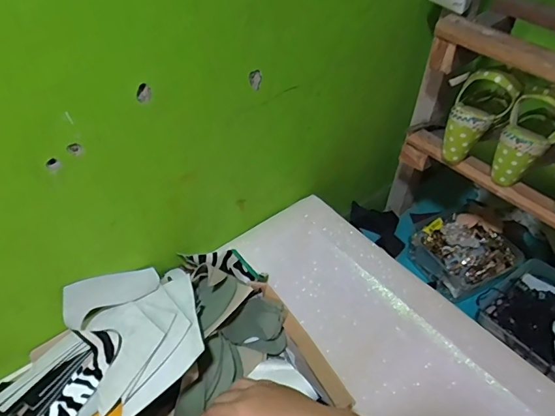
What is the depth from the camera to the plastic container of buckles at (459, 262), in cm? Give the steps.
Edges: (431, 219), (492, 282)
Physical span across the view ≈ 17.0 cm
Apparent span = √((492 − 431)² + (282 − 219)²) = 88 px
Focal length ≈ 440 px
Depth = focal length × physical span / apparent span = 440 × 17.0 / 88 = 85.0 cm
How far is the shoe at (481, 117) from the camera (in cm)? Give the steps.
Edges: (502, 71), (447, 162)
Physical span across the view ≈ 16.6 cm
Apparent span = √((502 − 447)² + (162 − 71)²) = 106 px
Depth = focal length × physical span / apparent span = 440 × 16.6 / 106 = 68.9 cm
